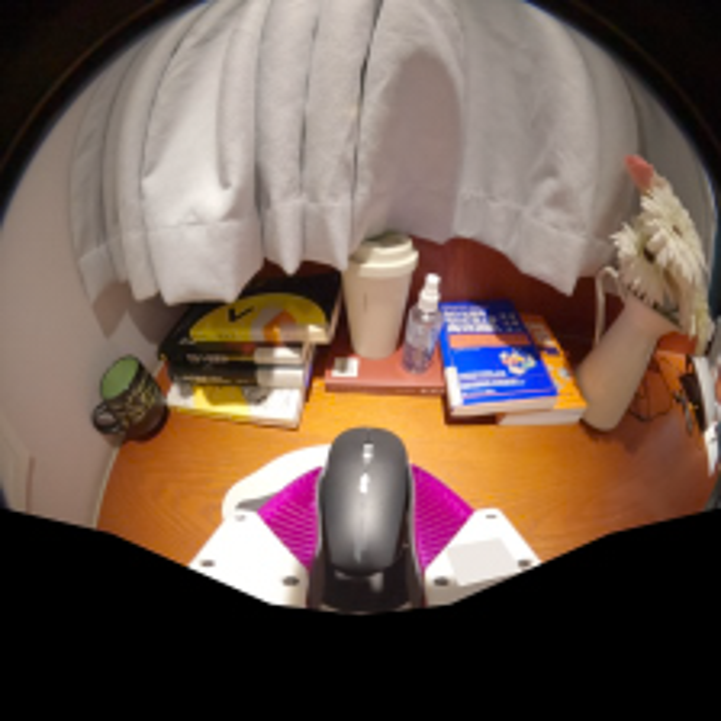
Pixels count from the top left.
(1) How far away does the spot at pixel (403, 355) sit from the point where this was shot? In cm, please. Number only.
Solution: 37.6
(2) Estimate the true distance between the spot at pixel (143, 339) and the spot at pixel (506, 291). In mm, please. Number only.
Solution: 630
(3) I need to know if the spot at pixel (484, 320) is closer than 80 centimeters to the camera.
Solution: Yes
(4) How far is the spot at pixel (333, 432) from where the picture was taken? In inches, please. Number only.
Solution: 13.3
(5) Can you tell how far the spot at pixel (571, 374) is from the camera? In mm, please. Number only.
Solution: 347
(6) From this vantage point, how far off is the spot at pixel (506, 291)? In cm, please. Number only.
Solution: 43.0
